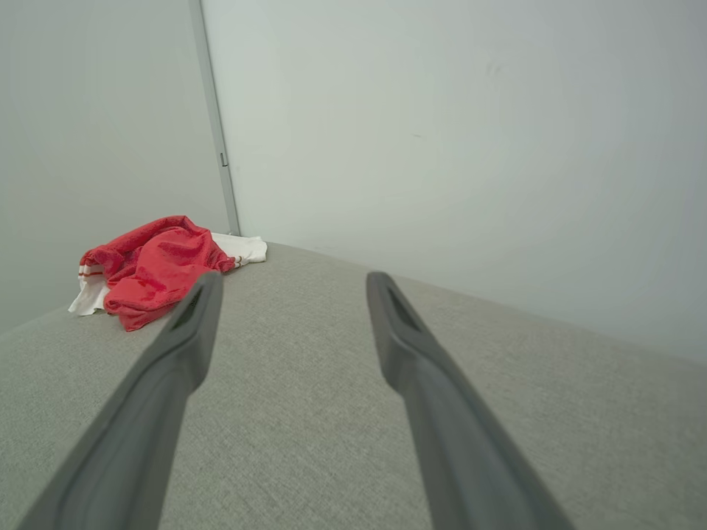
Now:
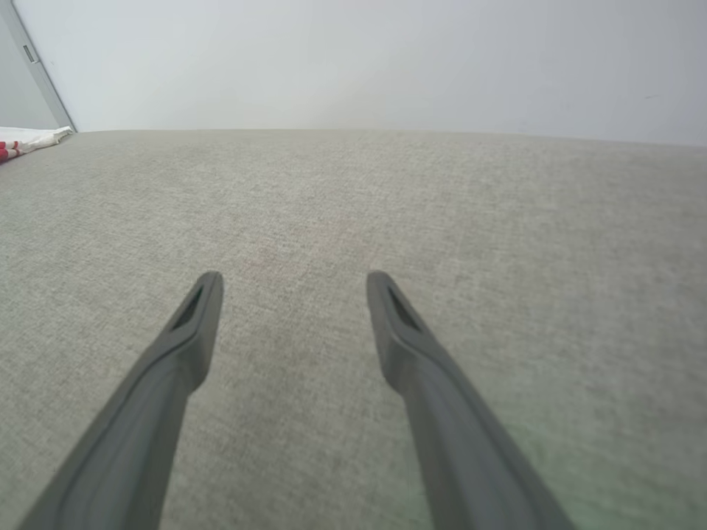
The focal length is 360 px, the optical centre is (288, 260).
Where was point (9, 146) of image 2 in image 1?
[236, 260]
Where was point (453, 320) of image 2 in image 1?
out of view
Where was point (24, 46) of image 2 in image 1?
[221, 153]
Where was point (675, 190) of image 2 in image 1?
out of view
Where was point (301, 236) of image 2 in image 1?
[548, 455]
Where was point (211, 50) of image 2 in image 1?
[386, 197]
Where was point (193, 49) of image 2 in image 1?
[369, 192]
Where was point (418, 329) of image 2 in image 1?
on the gripper
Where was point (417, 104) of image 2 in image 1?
[577, 285]
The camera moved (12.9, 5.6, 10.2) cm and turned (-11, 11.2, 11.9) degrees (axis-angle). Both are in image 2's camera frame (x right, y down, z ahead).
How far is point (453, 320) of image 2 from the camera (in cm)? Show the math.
Same point in image 1: out of view, so can't triangulate
Depth: about 11.3 cm
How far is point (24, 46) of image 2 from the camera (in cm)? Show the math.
Same point in image 1: (221, 153)
Lens distortion: too large to triangulate
Depth: about 74.2 cm
